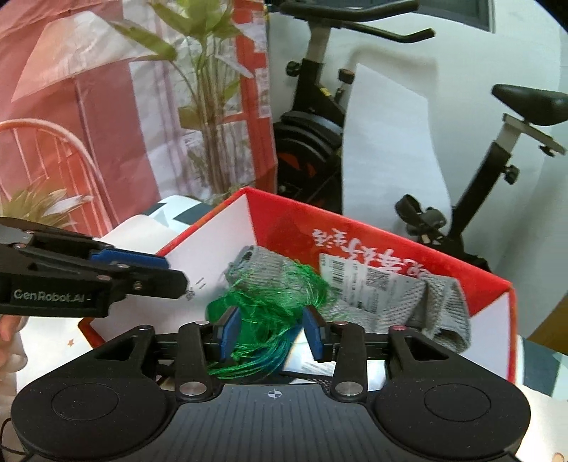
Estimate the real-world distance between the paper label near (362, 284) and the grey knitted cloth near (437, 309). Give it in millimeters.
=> 96 mm
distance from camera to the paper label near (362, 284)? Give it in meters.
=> 0.271 m
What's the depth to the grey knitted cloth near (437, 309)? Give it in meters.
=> 0.184 m
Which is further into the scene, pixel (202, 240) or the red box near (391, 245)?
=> pixel (202, 240)
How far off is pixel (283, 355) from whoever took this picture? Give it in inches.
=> 9.4 in
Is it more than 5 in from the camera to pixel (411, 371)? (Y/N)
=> N
